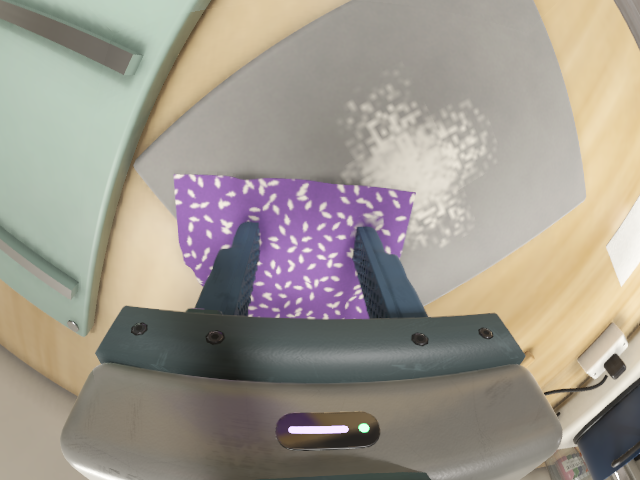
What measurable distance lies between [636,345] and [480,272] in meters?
0.413

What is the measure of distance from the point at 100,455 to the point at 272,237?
13.4cm

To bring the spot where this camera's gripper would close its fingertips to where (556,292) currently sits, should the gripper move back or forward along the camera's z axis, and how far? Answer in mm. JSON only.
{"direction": "forward", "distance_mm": 55}

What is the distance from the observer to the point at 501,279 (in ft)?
0.670

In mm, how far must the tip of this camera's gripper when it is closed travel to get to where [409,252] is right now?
60

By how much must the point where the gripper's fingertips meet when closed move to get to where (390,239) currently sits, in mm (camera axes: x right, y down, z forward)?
(46, -1, 2)

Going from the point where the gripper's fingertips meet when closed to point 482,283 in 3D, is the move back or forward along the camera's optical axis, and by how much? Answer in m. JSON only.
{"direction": "forward", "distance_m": 0.041}

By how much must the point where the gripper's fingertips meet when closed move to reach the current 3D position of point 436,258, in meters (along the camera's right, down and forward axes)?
(0.077, 0.011, 0.012)

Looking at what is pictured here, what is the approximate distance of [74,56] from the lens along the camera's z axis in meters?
0.098

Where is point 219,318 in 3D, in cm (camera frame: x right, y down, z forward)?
(-2.6, 2.0, 7.4)

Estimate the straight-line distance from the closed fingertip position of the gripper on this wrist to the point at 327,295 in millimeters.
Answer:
37

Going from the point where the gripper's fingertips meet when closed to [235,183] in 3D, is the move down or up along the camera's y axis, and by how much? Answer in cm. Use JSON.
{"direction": "up", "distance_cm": 2.8}

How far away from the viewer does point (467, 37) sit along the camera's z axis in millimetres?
116

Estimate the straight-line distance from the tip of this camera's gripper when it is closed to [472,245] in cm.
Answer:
10.2

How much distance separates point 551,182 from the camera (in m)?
0.155

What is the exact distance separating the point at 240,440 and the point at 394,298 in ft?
0.247

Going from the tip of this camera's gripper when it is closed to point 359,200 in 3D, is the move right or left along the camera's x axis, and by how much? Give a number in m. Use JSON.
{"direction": "right", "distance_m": 0.027}

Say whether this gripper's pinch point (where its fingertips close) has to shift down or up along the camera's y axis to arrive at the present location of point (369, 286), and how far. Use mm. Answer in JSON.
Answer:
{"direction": "down", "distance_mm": 19}

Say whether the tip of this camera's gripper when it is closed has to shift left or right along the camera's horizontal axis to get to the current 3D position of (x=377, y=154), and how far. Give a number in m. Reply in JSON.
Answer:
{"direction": "right", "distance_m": 0.035}

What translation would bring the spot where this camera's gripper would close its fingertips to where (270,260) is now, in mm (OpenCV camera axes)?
(-21, 11, 4)
